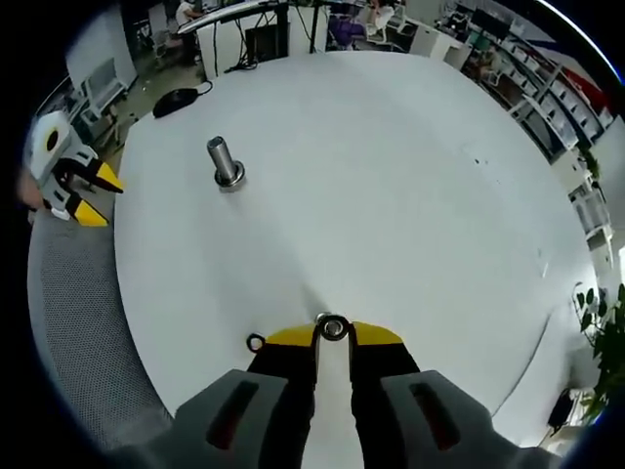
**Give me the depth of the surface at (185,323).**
6.3 inches.

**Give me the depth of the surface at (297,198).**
8.8 inches.

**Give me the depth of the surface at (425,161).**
10.4 inches.

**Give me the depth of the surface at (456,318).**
7.3 inches.

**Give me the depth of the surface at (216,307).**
6.8 inches.

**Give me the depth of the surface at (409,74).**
15.9 inches.

